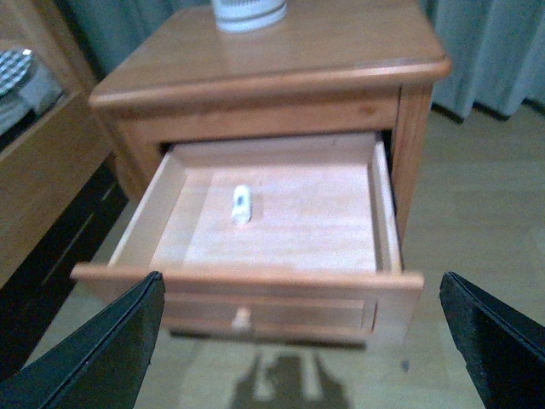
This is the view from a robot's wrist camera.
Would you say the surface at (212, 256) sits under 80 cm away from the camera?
yes

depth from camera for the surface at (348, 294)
31.7 cm or so.

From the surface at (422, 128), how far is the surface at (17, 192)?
Best guess: 68.0 cm.

